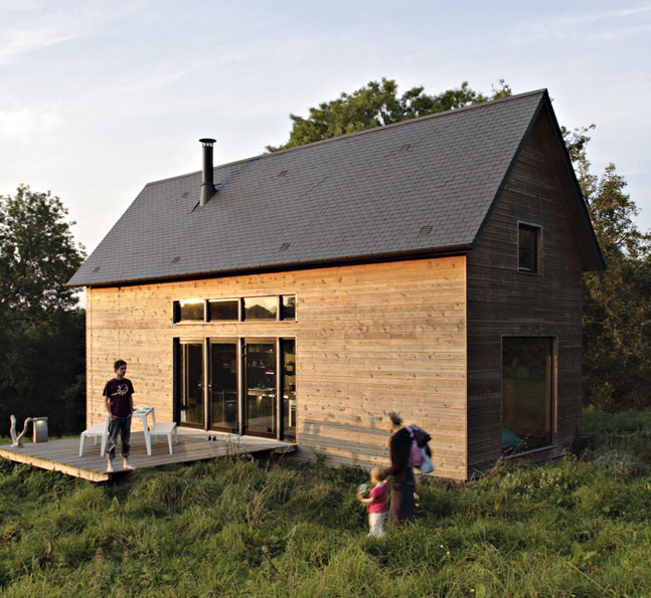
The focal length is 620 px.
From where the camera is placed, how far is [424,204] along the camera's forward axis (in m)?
11.2

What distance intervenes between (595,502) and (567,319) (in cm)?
572

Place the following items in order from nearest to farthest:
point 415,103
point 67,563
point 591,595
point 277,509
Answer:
point 591,595 → point 67,563 → point 277,509 → point 415,103

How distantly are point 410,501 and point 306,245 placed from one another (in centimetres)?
639

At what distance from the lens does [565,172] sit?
1248 cm

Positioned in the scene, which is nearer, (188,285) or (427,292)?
(427,292)

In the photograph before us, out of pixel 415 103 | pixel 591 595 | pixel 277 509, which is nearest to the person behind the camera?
pixel 591 595

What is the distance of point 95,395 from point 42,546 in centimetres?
1088

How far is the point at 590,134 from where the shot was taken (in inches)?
847

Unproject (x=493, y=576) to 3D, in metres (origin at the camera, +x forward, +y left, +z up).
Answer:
(4.47, -1.21, -2.01)

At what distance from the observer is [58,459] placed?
10.5 meters

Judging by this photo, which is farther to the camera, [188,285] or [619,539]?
[188,285]

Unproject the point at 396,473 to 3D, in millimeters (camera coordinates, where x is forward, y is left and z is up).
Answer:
(6812, -788, -1931)

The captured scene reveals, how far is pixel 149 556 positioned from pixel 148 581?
106 centimetres

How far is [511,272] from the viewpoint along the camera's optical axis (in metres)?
11.3

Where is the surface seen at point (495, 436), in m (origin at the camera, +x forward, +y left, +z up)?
(10.57, -2.90, -2.35)

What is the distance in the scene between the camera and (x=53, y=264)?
3290 centimetres

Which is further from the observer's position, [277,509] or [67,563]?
[277,509]

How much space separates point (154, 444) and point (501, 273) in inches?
288

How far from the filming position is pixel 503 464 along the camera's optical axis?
409 inches

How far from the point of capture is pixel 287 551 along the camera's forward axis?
6002 mm

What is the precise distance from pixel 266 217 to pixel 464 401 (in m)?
6.47

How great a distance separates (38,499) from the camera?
9757mm
